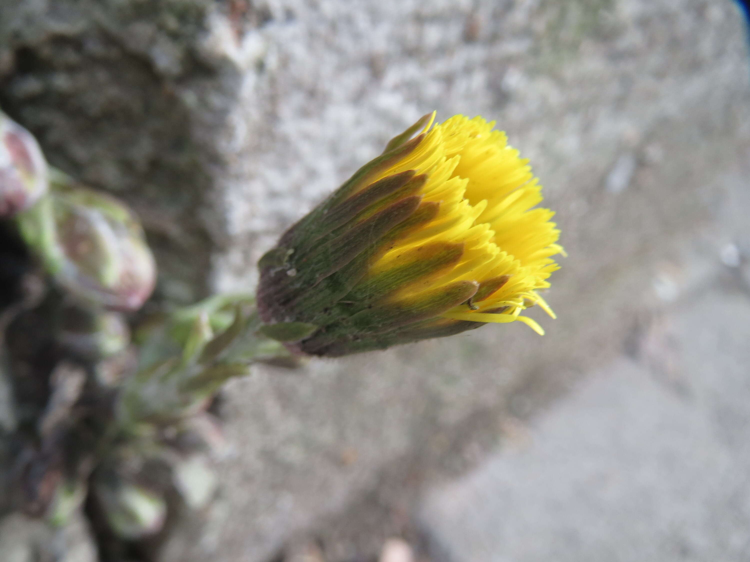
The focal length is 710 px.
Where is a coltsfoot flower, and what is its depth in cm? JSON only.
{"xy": [415, 246], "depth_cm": 3.8}
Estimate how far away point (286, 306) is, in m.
0.042
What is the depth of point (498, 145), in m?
0.040
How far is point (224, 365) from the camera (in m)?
0.048
